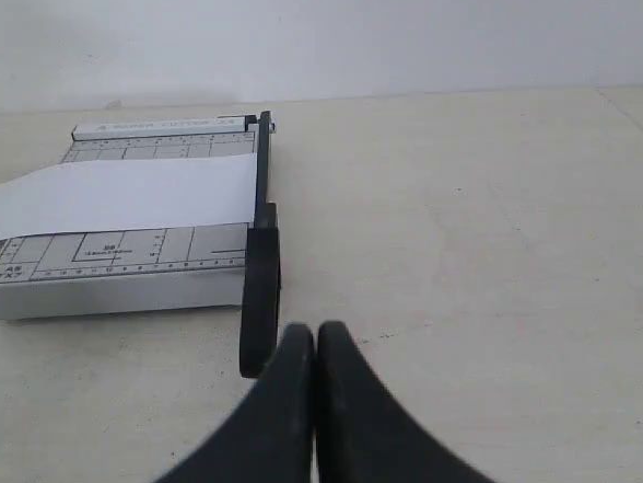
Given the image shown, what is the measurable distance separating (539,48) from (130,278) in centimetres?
53.7

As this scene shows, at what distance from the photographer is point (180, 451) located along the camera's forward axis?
0.981 feet

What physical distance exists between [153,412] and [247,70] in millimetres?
443

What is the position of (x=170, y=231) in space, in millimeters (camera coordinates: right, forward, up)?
(-110, 393, 7)

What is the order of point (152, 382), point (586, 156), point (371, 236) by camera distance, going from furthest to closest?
1. point (586, 156)
2. point (371, 236)
3. point (152, 382)

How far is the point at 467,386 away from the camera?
326 mm

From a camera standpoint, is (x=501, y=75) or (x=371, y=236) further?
(x=501, y=75)

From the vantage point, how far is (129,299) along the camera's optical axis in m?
0.366

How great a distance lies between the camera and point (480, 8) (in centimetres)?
60.2

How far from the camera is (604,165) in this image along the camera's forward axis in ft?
1.696

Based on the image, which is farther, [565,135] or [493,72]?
[493,72]

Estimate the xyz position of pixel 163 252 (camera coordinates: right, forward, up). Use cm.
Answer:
(-10.9, 37.3, -0.7)

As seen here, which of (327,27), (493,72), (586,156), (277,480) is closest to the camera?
(277,480)

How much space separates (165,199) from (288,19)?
294 millimetres

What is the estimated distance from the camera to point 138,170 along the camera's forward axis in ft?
1.523

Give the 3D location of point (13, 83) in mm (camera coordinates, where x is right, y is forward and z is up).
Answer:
(-369, 643, 189)

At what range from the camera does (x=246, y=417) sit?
80 millimetres

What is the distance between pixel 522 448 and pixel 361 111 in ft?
1.426

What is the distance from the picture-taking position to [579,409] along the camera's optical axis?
312 millimetres

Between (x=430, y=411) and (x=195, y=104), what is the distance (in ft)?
1.619

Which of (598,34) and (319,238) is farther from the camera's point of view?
(598,34)

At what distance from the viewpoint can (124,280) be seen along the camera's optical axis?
357 millimetres

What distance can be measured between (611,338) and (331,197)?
9.65 inches
